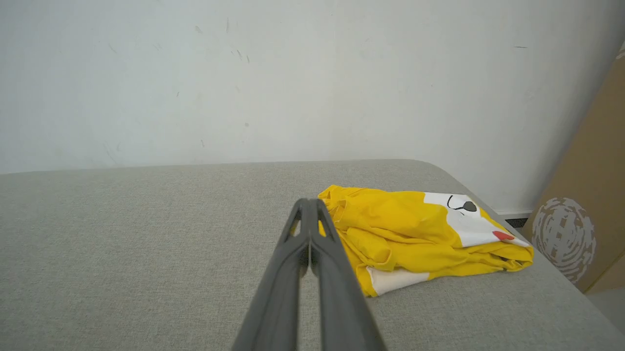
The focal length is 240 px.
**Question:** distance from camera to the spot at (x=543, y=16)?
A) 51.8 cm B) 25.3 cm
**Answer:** A) 51.8 cm

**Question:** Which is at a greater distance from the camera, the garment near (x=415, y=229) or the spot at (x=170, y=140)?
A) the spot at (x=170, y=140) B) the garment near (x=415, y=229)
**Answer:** A) the spot at (x=170, y=140)

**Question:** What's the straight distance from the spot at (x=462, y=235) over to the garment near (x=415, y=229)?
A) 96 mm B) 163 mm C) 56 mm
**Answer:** C) 56 mm

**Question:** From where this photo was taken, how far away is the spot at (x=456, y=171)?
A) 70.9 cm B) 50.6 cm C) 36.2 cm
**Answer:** A) 70.9 cm

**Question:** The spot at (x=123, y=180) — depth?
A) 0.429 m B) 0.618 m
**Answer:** A) 0.429 m

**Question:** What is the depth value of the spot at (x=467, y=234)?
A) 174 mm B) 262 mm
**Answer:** B) 262 mm

